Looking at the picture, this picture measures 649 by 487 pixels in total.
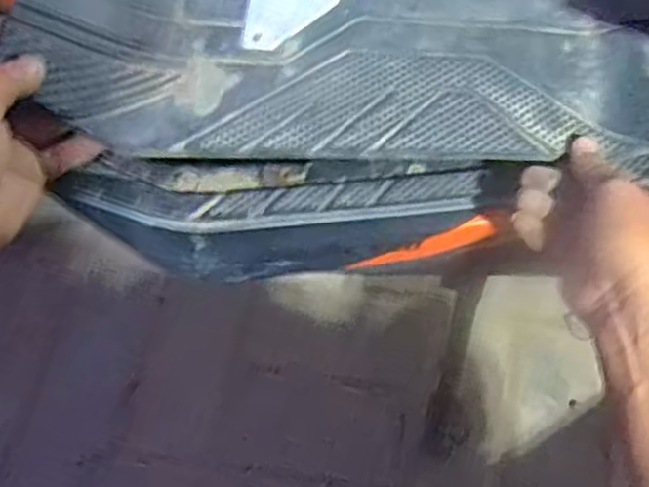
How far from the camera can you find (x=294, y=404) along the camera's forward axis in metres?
0.731

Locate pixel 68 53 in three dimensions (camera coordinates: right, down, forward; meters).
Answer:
(-0.148, -0.113, 0.401)

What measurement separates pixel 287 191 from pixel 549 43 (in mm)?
205

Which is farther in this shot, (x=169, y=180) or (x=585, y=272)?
(x=169, y=180)

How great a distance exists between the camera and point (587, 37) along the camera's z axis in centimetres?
42.2

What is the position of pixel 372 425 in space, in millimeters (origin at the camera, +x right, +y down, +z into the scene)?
(53, 185, 721)

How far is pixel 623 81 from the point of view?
1.314 ft

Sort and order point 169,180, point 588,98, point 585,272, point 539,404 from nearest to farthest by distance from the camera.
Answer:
point 585,272
point 588,98
point 169,180
point 539,404

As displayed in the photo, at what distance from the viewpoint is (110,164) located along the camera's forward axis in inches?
18.34

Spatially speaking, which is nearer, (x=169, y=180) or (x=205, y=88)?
(x=205, y=88)

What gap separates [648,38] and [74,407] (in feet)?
2.097

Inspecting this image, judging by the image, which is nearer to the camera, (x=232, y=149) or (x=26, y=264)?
(x=232, y=149)

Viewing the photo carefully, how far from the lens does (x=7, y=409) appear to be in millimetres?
729

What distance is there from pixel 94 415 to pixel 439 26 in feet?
1.742

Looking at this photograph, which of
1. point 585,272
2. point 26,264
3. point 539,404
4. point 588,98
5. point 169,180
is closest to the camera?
point 585,272

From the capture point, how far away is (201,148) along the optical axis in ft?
1.338

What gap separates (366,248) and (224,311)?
1.025 ft

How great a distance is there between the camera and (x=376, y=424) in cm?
72.1

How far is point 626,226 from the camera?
327 millimetres

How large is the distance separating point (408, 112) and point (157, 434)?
18.49 inches

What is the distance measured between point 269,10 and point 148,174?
0.141 m

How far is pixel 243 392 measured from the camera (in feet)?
2.411

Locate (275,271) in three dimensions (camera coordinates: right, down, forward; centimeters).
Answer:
(-3.5, 1.9, 51.6)
